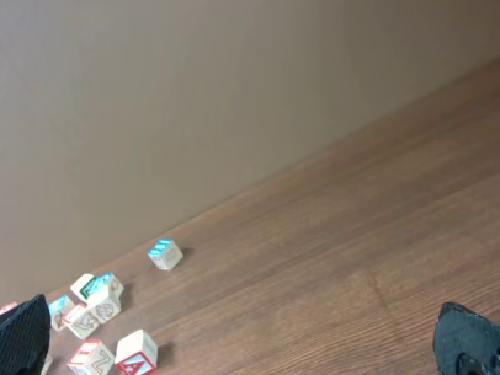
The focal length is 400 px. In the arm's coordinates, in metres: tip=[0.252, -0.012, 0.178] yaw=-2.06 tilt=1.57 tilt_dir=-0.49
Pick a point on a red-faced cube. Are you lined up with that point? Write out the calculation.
Red-faced cube: at (138, 352)
Spot straight below the gripper: below the picture
Error right in the picture ≈ -0.197 m
Error up in the picture ≈ 0.202 m
Picture right, in the arm's axes = (cos(yaw), sin(yaw)) = (cos(-2.06), sin(-2.06)) = (-0.470, -0.883)
Picture up, in the arm's axes = (-sin(yaw), cos(yaw)) = (0.883, -0.470)
Move = error right × picture right + error up × picture up = -0.197 × (-0.470, -0.883) + 0.202 × (0.883, -0.470) = (0.271, 0.079) m
New position = tip + move = (0.252, -0.012) + (0.271, 0.079) = (0.523, 0.067) m
Length of the move = √(0.271² + 0.079²) = 0.282 m
Lined up (within 0.02 m)? 0.282 ≥ 0.02, so no
